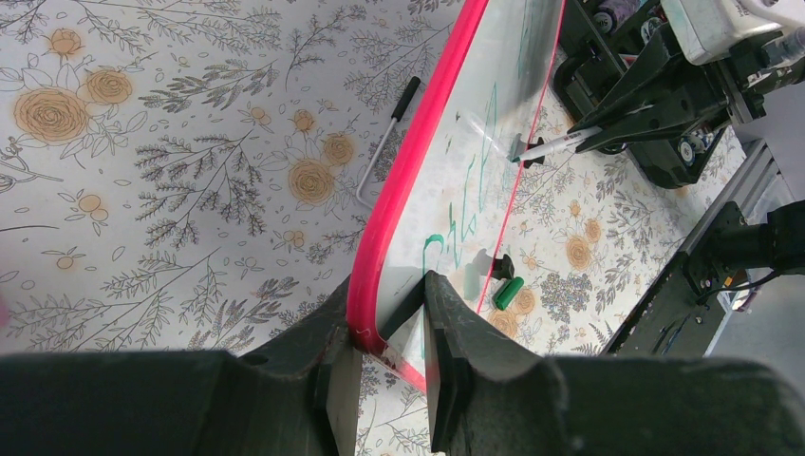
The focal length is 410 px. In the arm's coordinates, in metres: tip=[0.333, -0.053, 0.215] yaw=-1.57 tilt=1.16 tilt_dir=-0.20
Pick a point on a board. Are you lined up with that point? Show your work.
Board: at (437, 222)
Spot straight below the gripper: (398, 283)
Error right in the image ≈ 0.006 m
Error up in the image ≈ 0.019 m
Image right, in the arm's axes = (cos(yaw), sin(yaw)) = (cos(-1.57), sin(-1.57)) = (0.001, -1.000)
Image up, in the arm's axes = (-sin(yaw), cos(yaw)) = (1.000, 0.001)
Move = error right * image right + error up * image up = 0.006 * (0.001, -1.000) + 0.019 * (1.000, 0.001) = (0.019, -0.006) m
Target = tip + move = (0.333, -0.053) + (0.019, -0.006) = (0.352, -0.059) m
Distance to move = sqrt(0.019^2 + (-0.006)^2) = 0.01992 m
Lined up (within 0.02 m)? 0.01992 < 0.02, so yes
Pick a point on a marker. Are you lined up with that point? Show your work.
Marker: at (563, 142)
Spot straight below the gripper: (398, 283)
Error right in the image ≈ 0.183 m
Error up in the image ≈ 0.132 m
Image right, in the arm's axes = (cos(yaw), sin(yaw)) = (cos(-1.57), sin(-1.57)) = (0.001, -1.000)
Image up, in the arm's axes = (-sin(yaw), cos(yaw)) = (1.000, 0.001)
Move = error right * image right + error up * image up = 0.183 * (0.001, -1.000) + 0.132 * (1.000, 0.001) = (0.132, -0.183) m
Target = tip + move = (0.333, -0.053) + (0.132, -0.183) = (0.465, -0.236) m
Distance to move = sqrt(0.132^2 + (-0.183)^2) = 0.226 m
Lined up (within 0.02 m)? 0.226 >= 0.02, so no
